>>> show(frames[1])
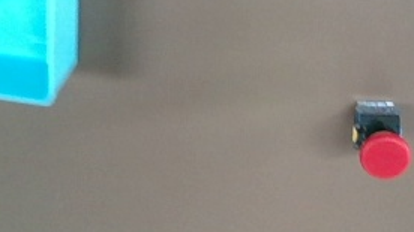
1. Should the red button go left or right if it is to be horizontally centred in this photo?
left
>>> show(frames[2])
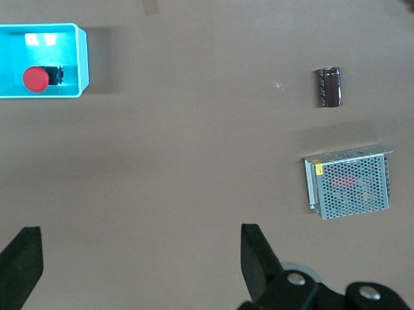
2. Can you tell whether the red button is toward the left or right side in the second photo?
left
